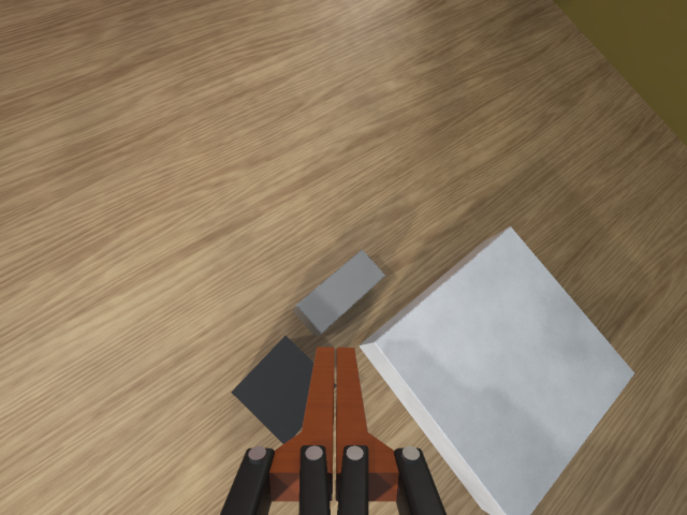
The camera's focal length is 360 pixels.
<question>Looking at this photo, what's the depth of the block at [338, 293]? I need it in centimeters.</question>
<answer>25 cm.</answer>
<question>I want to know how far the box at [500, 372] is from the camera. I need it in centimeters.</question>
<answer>24 cm.</answer>
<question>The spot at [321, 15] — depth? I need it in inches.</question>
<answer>14 in.</answer>
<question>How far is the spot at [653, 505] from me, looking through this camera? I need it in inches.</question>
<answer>11 in.</answer>
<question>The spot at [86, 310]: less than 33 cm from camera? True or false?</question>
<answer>True.</answer>
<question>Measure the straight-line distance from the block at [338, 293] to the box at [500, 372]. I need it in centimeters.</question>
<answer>12 cm.</answer>
